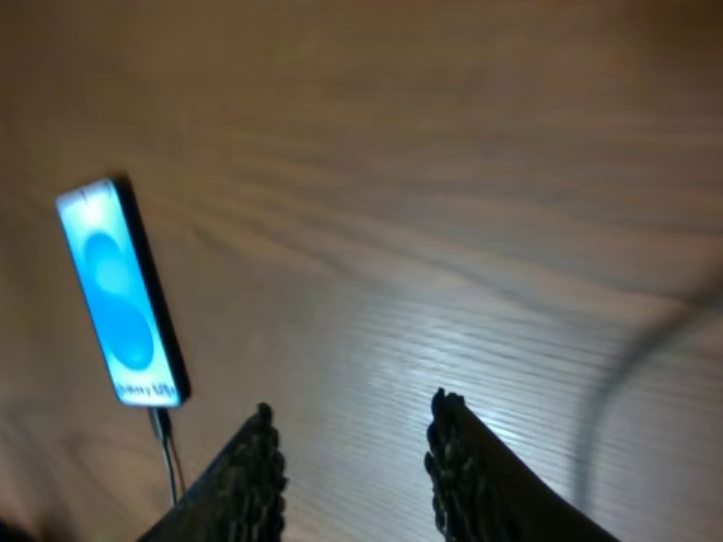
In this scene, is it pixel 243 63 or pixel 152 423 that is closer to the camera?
pixel 243 63

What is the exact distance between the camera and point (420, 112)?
220mm

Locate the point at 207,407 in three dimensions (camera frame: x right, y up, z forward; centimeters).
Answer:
(-10.7, -9.4, 33.2)

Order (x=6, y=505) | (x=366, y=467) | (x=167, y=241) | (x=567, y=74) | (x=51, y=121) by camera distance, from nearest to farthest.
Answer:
(x=567, y=74) → (x=366, y=467) → (x=167, y=241) → (x=51, y=121) → (x=6, y=505)

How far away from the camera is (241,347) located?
0.303 metres

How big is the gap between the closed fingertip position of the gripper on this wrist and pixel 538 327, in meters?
0.150

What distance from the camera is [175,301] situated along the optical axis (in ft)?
1.054

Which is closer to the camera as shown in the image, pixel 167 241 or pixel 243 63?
pixel 243 63

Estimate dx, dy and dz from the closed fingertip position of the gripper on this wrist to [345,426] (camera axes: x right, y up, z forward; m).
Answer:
(-0.005, -0.056, 0.187)

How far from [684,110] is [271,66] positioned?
0.182m

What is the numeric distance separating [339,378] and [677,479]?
161mm

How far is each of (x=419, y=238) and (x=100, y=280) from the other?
0.238 metres

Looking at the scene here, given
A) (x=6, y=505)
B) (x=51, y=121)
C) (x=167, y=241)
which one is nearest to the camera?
(x=167, y=241)

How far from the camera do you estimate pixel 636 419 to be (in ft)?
0.693

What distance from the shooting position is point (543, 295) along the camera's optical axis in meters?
0.216

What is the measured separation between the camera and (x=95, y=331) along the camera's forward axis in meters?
0.355

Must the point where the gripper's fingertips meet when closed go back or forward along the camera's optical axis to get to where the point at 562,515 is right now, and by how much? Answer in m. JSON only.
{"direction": "back", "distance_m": 0.035}

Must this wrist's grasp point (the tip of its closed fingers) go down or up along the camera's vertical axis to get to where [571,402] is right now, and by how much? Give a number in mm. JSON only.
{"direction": "down", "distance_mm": 24}

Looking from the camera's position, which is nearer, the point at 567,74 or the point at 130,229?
the point at 567,74

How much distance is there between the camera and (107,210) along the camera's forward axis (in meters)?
0.316

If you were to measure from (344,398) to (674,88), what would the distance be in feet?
0.686

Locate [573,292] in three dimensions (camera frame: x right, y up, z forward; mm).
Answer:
(89, -9, 210)

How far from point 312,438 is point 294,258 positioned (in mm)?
112

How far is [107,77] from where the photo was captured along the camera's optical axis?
0.986ft

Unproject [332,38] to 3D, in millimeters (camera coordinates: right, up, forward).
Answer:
(-14, 110, 230)

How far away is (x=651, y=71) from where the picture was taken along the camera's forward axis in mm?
180

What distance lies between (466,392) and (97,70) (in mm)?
297
